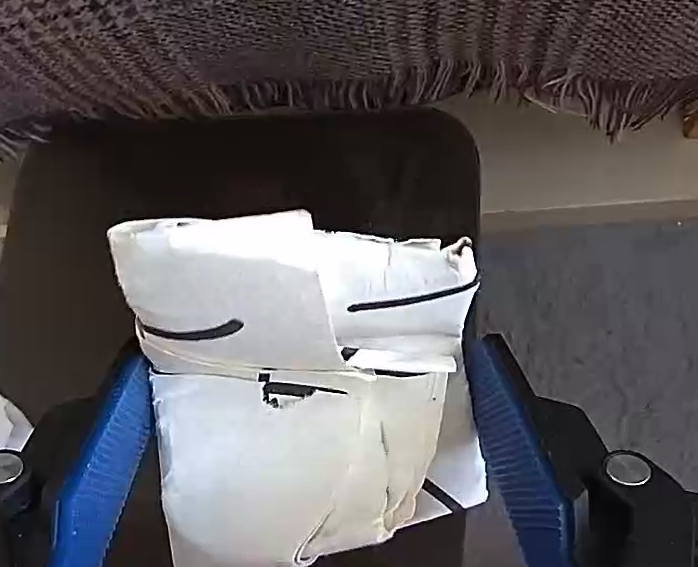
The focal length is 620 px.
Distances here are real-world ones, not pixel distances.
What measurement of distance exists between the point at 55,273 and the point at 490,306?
0.286 metres

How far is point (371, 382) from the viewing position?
10.0cm

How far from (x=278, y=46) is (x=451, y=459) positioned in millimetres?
118

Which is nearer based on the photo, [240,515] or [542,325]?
[240,515]

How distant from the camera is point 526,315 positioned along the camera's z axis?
1.346 ft

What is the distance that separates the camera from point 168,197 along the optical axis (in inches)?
8.76

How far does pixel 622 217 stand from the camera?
0.400 meters

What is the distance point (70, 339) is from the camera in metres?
0.217

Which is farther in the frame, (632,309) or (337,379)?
(632,309)

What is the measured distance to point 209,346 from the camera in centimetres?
10.1

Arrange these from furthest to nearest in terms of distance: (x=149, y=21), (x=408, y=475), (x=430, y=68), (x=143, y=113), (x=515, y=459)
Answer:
(x=143, y=113) → (x=430, y=68) → (x=149, y=21) → (x=408, y=475) → (x=515, y=459)

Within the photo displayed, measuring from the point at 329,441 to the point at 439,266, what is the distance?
0.111 feet

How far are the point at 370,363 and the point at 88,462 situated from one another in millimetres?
46

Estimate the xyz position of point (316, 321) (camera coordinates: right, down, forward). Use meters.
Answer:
(-0.005, 0.006, 0.095)

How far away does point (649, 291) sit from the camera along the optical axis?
399mm

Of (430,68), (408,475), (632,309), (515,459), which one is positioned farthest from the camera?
(632,309)

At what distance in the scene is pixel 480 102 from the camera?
0.204m

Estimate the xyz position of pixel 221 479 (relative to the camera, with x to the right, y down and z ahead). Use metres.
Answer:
(-0.021, 0.034, 0.100)

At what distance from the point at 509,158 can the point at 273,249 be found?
0.325 meters

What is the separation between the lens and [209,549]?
0.098 m

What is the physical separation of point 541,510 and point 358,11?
0.402ft

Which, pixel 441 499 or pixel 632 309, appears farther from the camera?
pixel 632 309

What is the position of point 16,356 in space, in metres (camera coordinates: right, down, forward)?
(-0.130, 0.033, 0.217)
